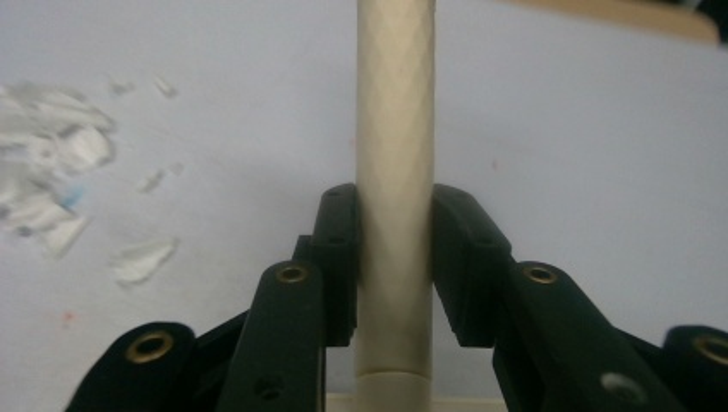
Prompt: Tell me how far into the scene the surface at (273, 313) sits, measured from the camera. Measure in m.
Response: 0.062

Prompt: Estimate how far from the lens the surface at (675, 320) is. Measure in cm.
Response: 15.4

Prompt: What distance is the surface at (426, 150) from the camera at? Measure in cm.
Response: 9.4

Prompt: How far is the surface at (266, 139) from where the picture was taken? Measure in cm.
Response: 19.9

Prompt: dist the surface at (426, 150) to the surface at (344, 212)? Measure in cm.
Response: 2.6

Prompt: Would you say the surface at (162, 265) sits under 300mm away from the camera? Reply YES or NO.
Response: YES

